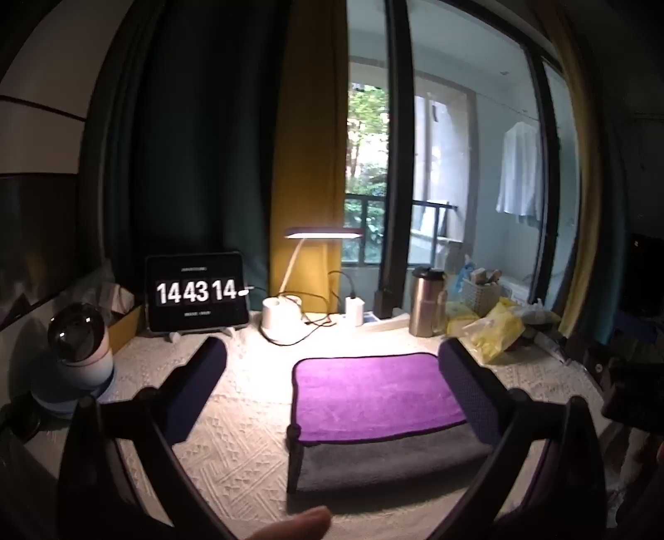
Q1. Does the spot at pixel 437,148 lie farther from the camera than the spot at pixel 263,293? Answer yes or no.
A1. Yes.

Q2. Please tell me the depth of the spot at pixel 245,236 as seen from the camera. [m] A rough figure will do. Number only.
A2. 0.59

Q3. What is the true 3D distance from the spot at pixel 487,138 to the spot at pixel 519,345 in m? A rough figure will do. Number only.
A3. 2.36

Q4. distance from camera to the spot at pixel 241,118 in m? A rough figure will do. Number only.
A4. 0.48

